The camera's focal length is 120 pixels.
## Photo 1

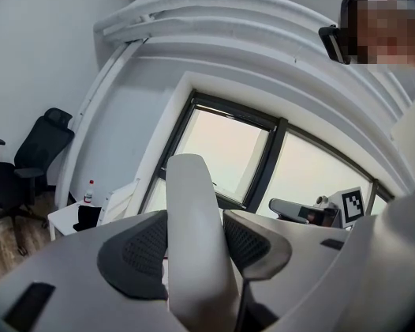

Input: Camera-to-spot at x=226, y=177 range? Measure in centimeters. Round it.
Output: The range from the camera to the spot at x=226, y=177 is 112 cm.
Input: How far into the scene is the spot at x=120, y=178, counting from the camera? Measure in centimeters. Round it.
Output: The camera's distance to the spot at x=120, y=178 comes out to 83 cm.
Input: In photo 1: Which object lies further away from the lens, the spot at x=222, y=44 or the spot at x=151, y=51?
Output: Depth comparison of the spot at x=222, y=44 and the spot at x=151, y=51: the farther is the spot at x=151, y=51.
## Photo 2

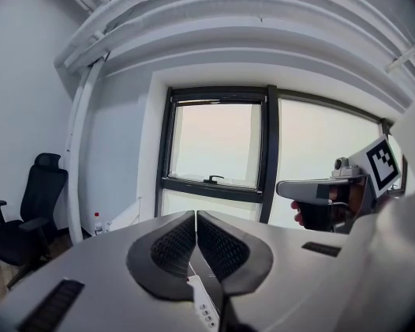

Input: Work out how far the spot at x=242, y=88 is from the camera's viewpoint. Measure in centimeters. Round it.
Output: In this image, the depth of the spot at x=242, y=88 is roughly 87 cm.
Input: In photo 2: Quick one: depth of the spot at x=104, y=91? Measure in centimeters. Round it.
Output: The depth of the spot at x=104, y=91 is 83 cm.
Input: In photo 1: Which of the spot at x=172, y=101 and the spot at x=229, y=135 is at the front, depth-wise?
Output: Between the spot at x=229, y=135 and the spot at x=172, y=101, the nearer to the camera turns out to be the spot at x=172, y=101.
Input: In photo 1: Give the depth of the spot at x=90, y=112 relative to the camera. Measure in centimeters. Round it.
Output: The depth of the spot at x=90, y=112 is 70 cm.
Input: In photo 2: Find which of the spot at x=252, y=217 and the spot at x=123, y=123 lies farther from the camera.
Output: Between the spot at x=252, y=217 and the spot at x=123, y=123, the one lying at greater depth is the spot at x=252, y=217.
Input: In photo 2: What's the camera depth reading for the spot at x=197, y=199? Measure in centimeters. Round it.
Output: The camera sees the spot at x=197, y=199 at a depth of 107 cm.
